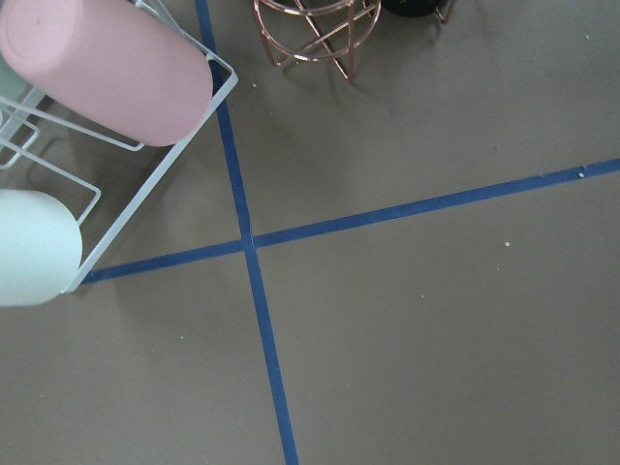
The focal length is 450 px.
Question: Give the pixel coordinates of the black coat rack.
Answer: I'd need a view that shows the black coat rack, and this one doesn't.

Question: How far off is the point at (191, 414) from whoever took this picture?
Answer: Its depth is about 14.0 in.

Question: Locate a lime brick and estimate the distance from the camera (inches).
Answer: I don't see a lime brick.

